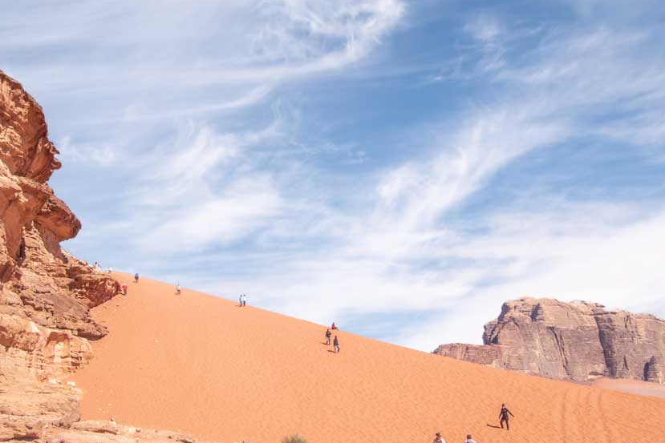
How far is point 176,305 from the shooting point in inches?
1161

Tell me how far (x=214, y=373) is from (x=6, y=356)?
11575 mm

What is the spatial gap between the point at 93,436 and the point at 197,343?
1480 cm

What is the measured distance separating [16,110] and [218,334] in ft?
52.8

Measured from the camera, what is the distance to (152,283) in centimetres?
3934

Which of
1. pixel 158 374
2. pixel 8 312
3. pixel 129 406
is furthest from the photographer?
pixel 158 374

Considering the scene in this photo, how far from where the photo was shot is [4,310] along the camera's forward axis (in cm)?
1074

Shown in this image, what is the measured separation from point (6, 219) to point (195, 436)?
7268 millimetres

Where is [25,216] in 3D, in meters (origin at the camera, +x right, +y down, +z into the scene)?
(-7.56, -0.11, 13.76)

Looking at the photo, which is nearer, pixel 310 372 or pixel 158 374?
pixel 158 374

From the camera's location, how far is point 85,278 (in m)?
20.6

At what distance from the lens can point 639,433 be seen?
61.4 feet

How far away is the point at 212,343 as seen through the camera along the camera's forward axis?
80.7 feet

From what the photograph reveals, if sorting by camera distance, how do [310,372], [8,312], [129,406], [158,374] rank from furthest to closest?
[310,372]
[158,374]
[129,406]
[8,312]

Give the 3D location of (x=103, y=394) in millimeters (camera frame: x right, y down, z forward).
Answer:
(-6915, 5245, 16864)

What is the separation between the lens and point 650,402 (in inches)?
880

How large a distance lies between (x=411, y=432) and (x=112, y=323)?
41.0 ft

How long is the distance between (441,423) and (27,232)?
15.0 m

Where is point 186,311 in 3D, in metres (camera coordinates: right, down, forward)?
(-7.50, 4.63, 28.73)

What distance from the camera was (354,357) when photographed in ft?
87.6

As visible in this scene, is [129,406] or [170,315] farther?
[170,315]

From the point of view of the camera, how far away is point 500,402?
863 inches

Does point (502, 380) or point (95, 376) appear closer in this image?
point (95, 376)
